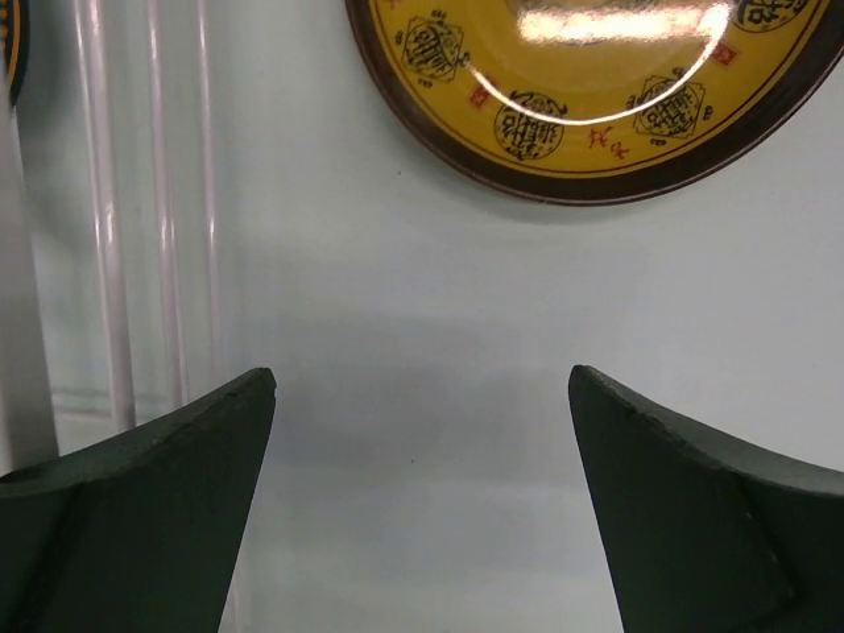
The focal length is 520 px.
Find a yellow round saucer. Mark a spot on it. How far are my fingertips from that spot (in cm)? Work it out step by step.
Where the fingertips would meet: at (420, 382), depth ≈ 14.9 cm
Yellow round saucer: at (572, 102), depth ≈ 17.1 cm
Forward = object depth − fingertip depth = 17.1 − 14.9 = 2.2 cm
Right of the fingertips ≈ 5.1 cm
Down from the fingertips ≈ -9.1 cm
Distance = √(forward² + right² + down²) = √(2.2² + 5.1² + (-9.1)²) = 10.7 cm
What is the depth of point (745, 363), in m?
0.185
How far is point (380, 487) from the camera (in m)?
0.216
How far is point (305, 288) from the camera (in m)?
0.201
